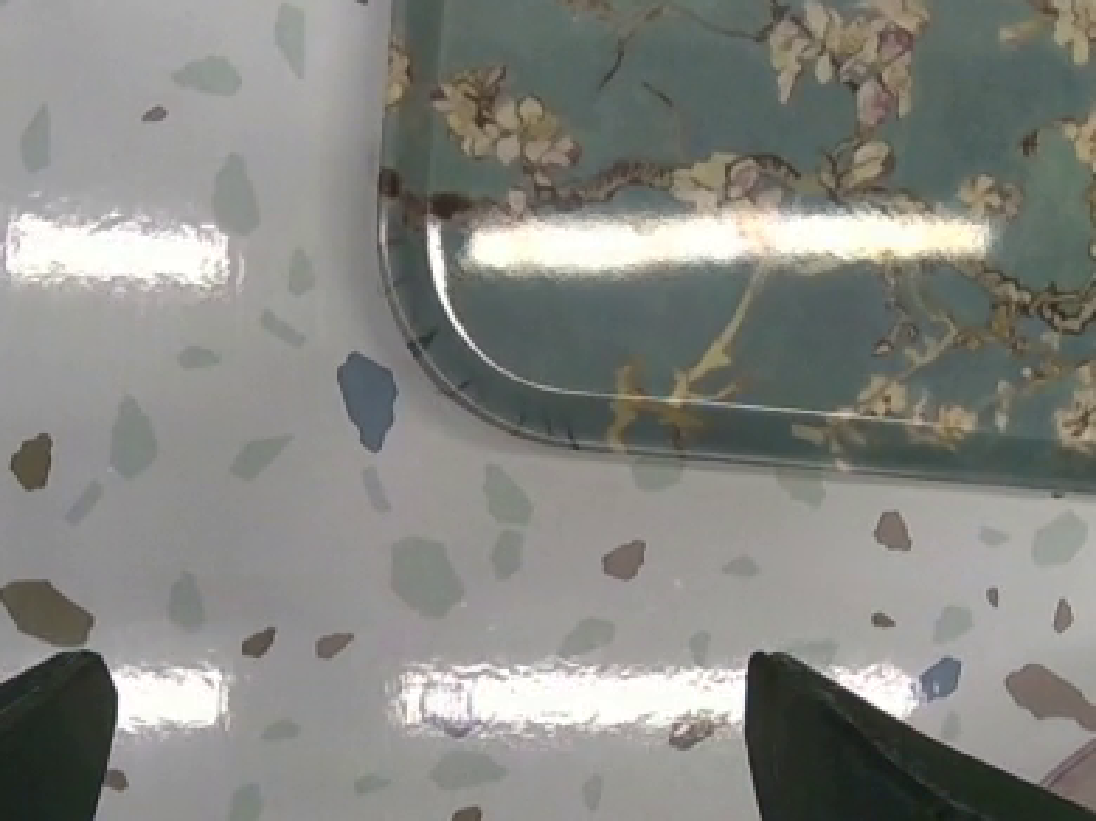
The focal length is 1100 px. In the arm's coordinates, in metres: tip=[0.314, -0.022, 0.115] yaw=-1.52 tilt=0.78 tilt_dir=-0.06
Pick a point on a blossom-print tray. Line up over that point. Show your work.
Blossom-print tray: pixel (782, 161)
Spot straight below the gripper: (394, 570)
Offset right in the image: about 0.087 m
Offset up in the image: about 0.092 m
Image right, in the arm's axes = (cos(yaw), sin(yaw)) = (cos(-1.52), sin(-1.52)) = (0.051, -0.999)
Image up, in the arm's axes = (-sin(yaw), cos(yaw)) = (0.999, 0.051)
Move = offset right * image right + offset up * image up = 0.087 * (0.051, -0.999) + 0.092 * (0.999, 0.051) = (0.096, -0.082) m
Goal = tip + move = (0.314, -0.022) + (0.096, -0.082) = (0.410, -0.104) m
Distance to move = sqrt(0.096^2 + (-0.082)^2) = 0.126 m
Lined up already (within 0.02 m)? 0.126 >= 0.02, so no
